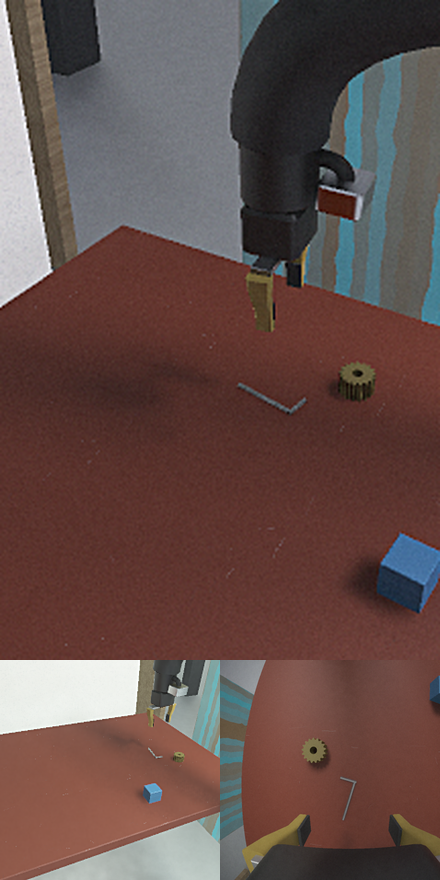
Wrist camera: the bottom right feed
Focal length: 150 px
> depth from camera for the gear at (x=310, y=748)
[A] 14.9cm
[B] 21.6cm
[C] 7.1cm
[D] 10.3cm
[B]
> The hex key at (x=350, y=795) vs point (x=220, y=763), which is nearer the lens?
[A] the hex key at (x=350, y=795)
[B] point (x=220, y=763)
[A]
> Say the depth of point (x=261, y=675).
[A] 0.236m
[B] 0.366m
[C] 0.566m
[A]
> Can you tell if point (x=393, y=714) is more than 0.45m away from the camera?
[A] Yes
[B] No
[B]
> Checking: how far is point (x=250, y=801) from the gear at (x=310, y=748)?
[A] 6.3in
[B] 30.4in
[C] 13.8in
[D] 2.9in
[A]
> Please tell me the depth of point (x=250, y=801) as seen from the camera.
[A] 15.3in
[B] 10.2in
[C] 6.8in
[B]
